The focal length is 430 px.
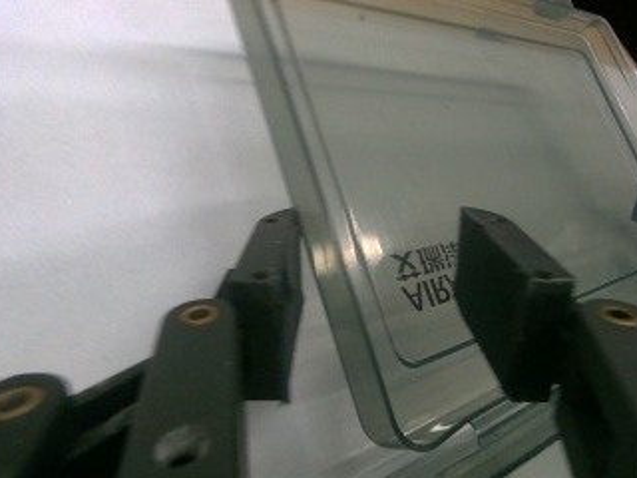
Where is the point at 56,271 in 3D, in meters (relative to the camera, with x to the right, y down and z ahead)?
(-0.057, 0.007, 0.095)

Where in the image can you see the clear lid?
[472, 168]

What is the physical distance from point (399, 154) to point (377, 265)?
0.055 meters

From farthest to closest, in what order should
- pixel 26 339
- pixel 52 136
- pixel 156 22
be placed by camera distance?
1. pixel 156 22
2. pixel 52 136
3. pixel 26 339

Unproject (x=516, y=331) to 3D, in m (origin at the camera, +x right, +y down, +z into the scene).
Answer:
(0.034, 0.016, 0.073)

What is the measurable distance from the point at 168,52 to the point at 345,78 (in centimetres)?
6.6

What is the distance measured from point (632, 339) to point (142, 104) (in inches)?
4.97

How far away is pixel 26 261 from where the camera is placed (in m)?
0.094

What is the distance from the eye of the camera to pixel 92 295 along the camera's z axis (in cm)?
9.6

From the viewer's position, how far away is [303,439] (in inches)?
4.05

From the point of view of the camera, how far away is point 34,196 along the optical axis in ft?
0.329

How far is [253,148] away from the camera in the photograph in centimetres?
13.0

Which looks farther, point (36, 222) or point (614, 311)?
point (36, 222)

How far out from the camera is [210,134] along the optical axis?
13.0cm

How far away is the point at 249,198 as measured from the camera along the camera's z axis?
125mm

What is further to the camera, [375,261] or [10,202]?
[375,261]

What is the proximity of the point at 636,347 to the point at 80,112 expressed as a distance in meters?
0.130

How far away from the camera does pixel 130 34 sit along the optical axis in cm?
13.3
